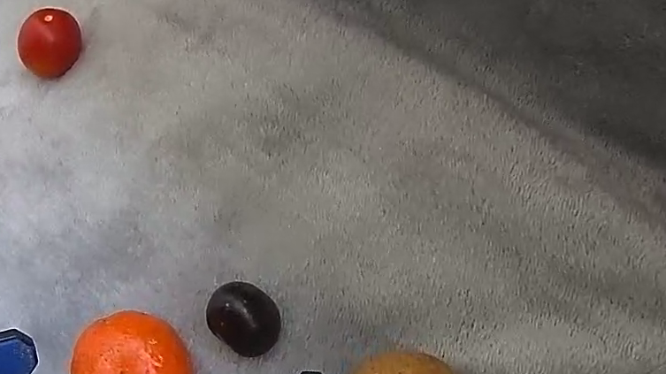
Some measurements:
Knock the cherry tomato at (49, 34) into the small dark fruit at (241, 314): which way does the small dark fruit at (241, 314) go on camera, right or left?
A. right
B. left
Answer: A
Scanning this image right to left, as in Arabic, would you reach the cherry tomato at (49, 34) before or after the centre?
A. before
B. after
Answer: B
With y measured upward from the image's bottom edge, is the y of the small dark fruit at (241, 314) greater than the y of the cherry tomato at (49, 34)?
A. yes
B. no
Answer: B
